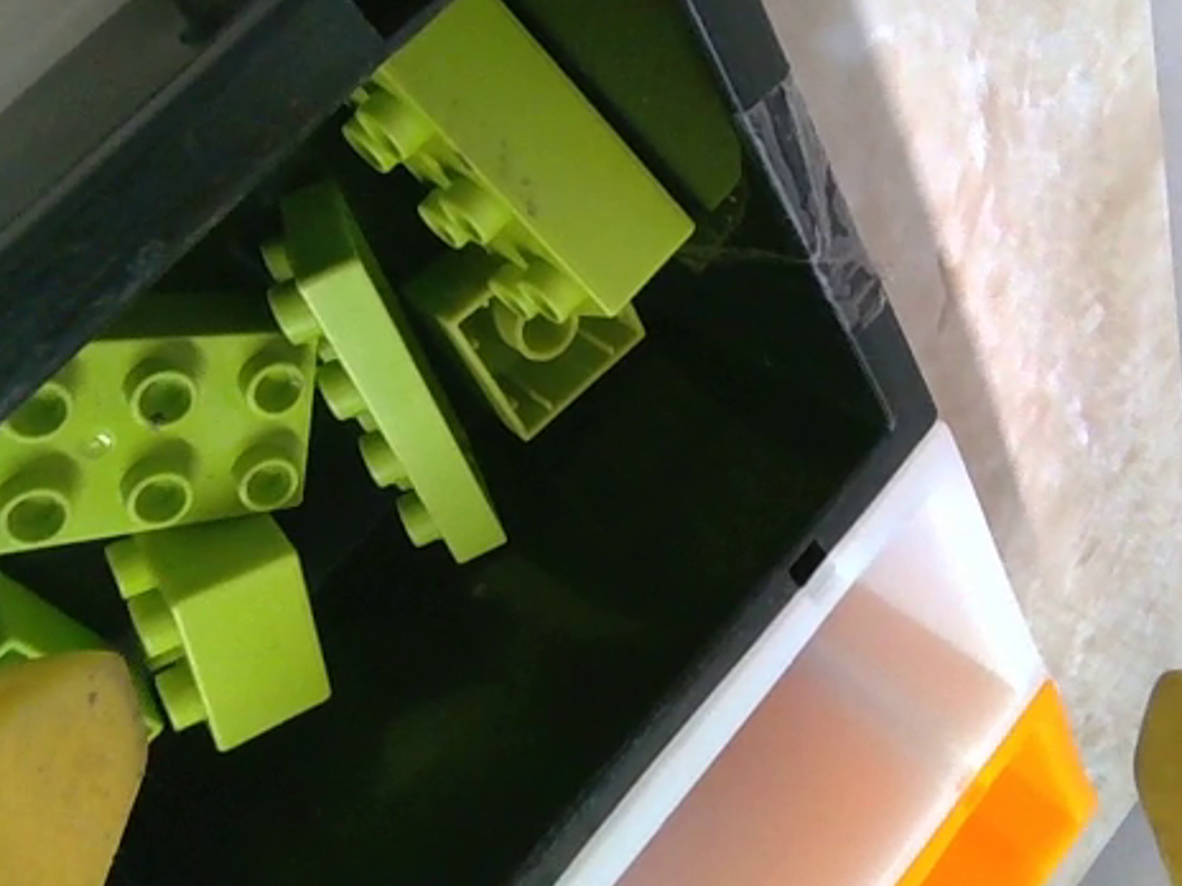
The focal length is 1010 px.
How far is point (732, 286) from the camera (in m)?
0.160
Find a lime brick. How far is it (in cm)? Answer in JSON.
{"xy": [472, 108], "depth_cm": 13.4}
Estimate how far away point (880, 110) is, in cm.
25.4
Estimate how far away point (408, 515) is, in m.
0.176
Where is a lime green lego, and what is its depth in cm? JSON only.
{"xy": [217, 594], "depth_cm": 14.9}
